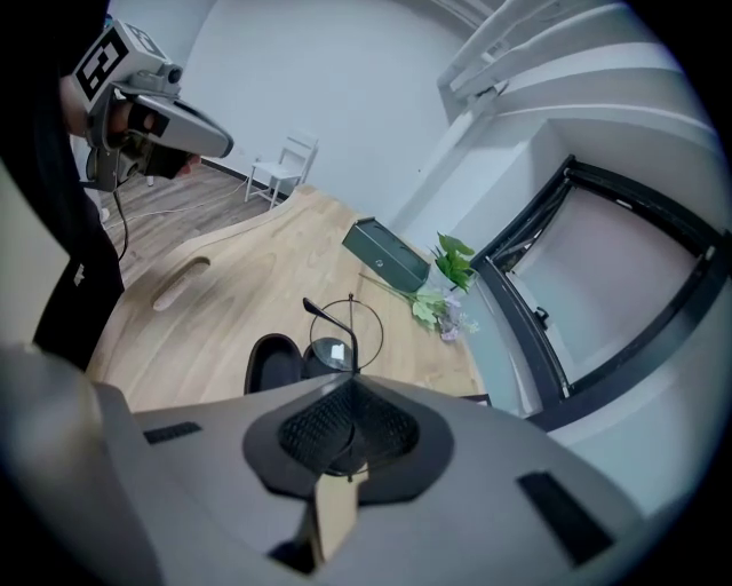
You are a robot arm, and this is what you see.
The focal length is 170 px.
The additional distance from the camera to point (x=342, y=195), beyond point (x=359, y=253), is 126.1 cm.
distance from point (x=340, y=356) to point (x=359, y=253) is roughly 31.2 cm
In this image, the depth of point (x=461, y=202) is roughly 91.6 cm.
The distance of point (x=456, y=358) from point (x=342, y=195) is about 186.7 cm.
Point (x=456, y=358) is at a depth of 41.9 cm.
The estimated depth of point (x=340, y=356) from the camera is 22.9 cm.
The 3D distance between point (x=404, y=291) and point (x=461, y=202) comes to 89.4 cm.
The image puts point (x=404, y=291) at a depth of 45.6 cm.
